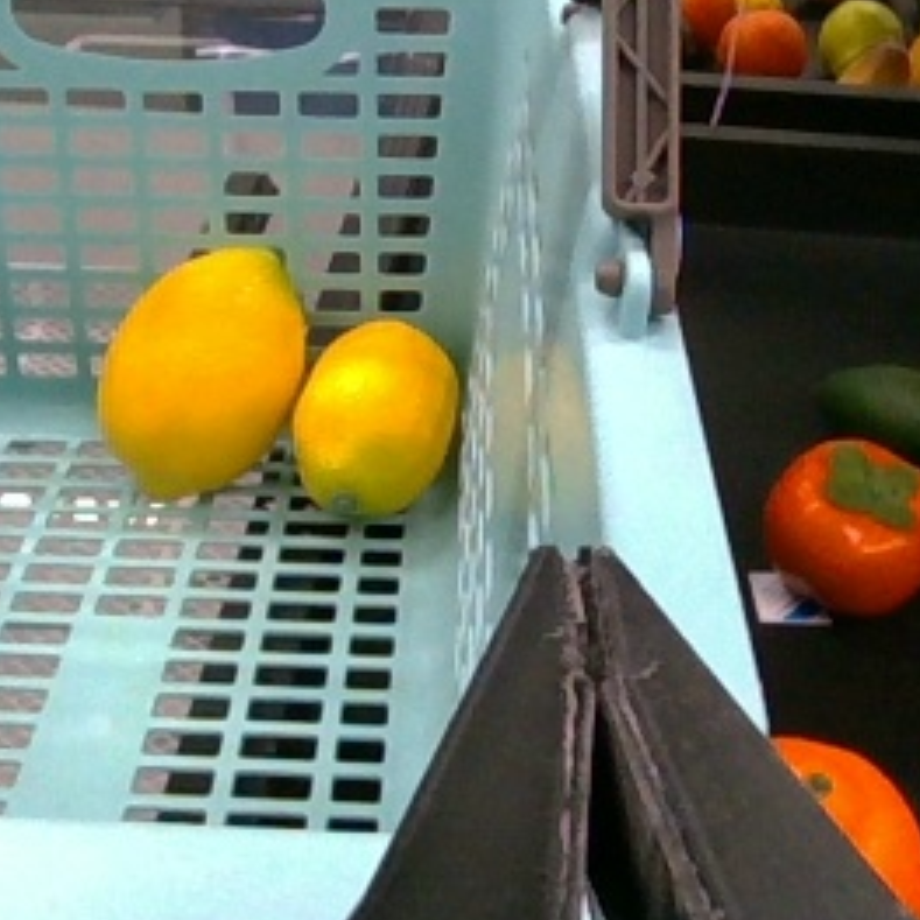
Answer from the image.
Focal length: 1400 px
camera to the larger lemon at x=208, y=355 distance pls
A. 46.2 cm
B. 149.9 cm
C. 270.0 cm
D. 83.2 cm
A.

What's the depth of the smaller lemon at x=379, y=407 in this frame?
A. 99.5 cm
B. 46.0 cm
B.

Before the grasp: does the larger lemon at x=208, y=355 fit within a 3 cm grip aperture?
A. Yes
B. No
B.

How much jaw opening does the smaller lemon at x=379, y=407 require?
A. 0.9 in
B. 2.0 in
B.

